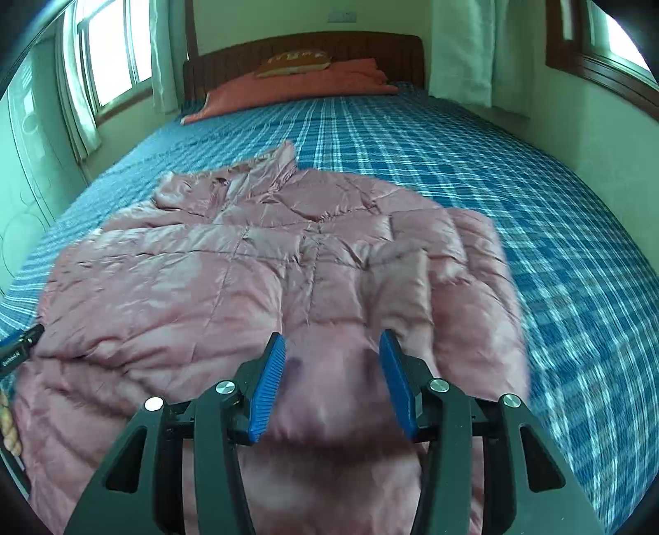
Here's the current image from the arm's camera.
Of the surface at (x=421, y=182) and the jacket located at (x=247, y=267), which is a longer way from the camera?
The surface at (x=421, y=182)
Give me the range from the camera to the surface at (x=160, y=374).
4.6 inches
Of the surface at (x=280, y=201) and the surface at (x=135, y=180), which lies nearer to the camera?
The surface at (x=280, y=201)
Is the surface at (x=213, y=225) more than 4 inches from where the picture was taken? Answer yes or no.
Yes
Work out how far the surface at (x=241, y=407) is from the jacket located at (x=247, y=267).
4.9 inches
